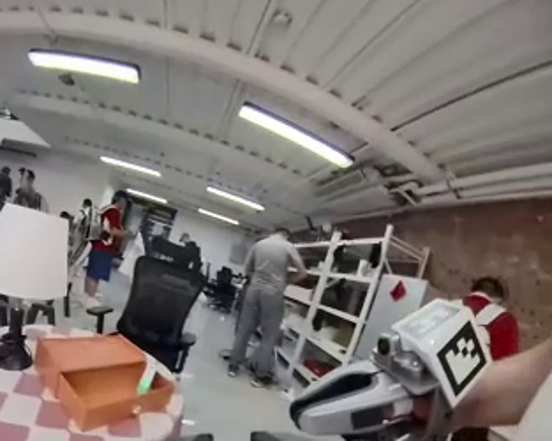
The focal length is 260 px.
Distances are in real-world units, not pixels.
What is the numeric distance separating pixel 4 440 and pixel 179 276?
5.098 feet

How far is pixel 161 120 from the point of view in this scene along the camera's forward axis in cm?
368.1

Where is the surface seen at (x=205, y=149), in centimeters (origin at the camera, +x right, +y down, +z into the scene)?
(-99.1, -107.2, 393.1)

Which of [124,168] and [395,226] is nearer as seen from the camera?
[395,226]

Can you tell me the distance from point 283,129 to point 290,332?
2577 millimetres

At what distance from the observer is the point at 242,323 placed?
2675 millimetres

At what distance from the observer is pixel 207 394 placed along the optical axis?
1794 mm

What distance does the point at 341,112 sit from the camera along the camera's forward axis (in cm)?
247.9

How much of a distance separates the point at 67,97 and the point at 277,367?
475.6 cm

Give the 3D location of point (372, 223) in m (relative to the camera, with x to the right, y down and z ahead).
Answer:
(1.314, 0.001, 3.704)

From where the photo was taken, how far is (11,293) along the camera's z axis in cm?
33.5

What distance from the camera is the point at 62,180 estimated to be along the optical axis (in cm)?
427.7

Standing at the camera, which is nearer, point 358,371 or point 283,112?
point 358,371

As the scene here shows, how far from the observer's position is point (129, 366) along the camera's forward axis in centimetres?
50.8

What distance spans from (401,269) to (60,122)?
536.1 centimetres

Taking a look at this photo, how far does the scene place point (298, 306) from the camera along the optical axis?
3640 millimetres

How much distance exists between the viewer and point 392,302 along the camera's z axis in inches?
86.88

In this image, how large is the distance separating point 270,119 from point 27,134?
4.667 m

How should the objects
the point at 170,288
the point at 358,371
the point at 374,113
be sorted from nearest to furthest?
the point at 358,371 → the point at 170,288 → the point at 374,113

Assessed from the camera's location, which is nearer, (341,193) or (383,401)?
(383,401)

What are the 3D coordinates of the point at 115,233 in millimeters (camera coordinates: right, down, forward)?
(-1947, 70, 2954)

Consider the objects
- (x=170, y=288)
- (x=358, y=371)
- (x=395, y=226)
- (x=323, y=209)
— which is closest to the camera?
(x=358, y=371)

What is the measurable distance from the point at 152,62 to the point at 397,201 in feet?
9.887
